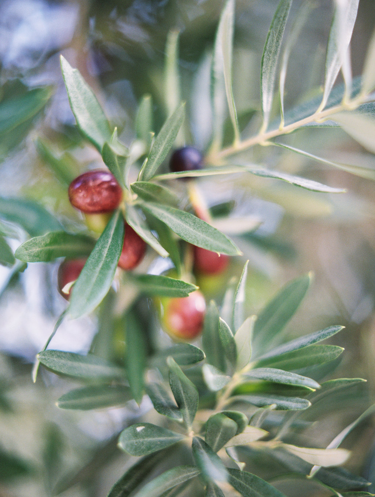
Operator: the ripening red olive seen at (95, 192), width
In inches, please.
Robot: 0.7
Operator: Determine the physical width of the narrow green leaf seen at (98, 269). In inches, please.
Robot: 0.4
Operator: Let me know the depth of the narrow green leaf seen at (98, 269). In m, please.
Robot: 0.161
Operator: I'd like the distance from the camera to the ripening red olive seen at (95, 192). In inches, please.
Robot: 7.1
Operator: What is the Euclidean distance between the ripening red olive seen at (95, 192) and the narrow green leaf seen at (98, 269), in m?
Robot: 0.037
